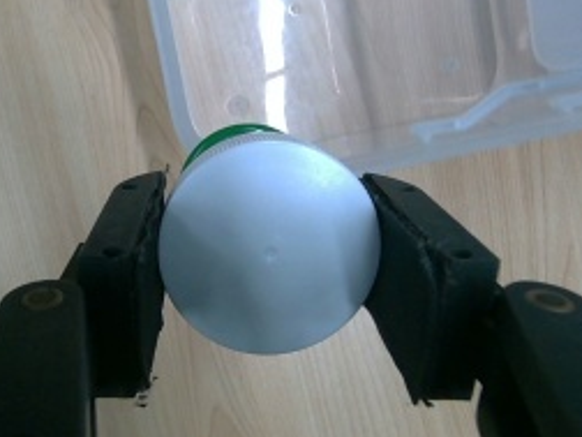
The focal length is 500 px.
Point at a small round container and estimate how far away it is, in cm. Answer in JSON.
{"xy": [269, 241], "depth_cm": 8.2}
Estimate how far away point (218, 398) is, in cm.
28.8
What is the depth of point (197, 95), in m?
0.270
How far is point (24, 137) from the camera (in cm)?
26.7
